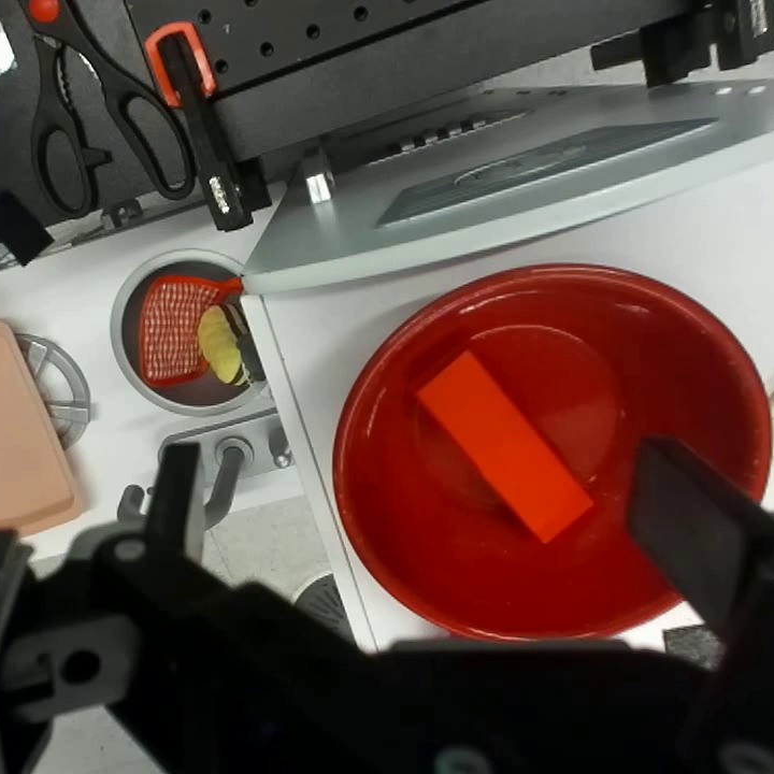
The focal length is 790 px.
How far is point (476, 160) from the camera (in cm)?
42.0
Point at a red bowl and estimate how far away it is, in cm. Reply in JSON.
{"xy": [620, 367], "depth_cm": 33.0}
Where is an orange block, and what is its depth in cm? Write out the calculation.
Position in the image: (463, 399)
Opposite edges: (441, 372), (568, 523)
Apparent span = √((568 - 441)² + (523 - 372)²) = 197 px
Physical span ≈ 8.7 cm
Depth = focal length · physical span / apparent span = 790 · 8.7 / 197 = 34.9 cm
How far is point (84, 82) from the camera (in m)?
0.436
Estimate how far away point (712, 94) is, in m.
0.380
